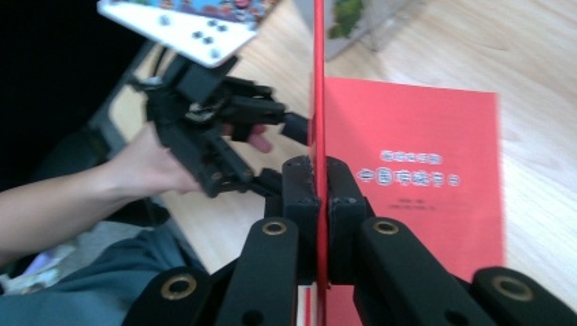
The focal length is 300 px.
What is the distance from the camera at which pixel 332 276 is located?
80mm

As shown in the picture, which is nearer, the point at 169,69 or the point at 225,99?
the point at 169,69

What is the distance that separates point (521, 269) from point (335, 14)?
11.81 inches

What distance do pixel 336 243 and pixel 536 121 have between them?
0.973 ft

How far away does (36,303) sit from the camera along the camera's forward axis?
0.312 meters

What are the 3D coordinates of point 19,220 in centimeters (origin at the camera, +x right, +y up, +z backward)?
(-28.7, -6.2, -31.4)

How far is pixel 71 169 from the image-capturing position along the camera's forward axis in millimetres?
439

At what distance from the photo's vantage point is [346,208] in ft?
0.258

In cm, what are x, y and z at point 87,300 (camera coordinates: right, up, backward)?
(-22.4, -15.5, -32.9)

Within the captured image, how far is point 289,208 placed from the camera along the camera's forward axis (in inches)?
3.10

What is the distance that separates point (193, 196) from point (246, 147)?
10.4cm

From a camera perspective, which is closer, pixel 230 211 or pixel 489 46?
pixel 489 46

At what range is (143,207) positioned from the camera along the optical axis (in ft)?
2.004

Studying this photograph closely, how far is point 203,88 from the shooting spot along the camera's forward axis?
0.192 m

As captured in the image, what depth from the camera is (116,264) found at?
432 millimetres

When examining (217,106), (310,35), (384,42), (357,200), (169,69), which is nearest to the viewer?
(357,200)

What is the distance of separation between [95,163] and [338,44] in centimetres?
37.5

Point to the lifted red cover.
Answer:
(317, 102)
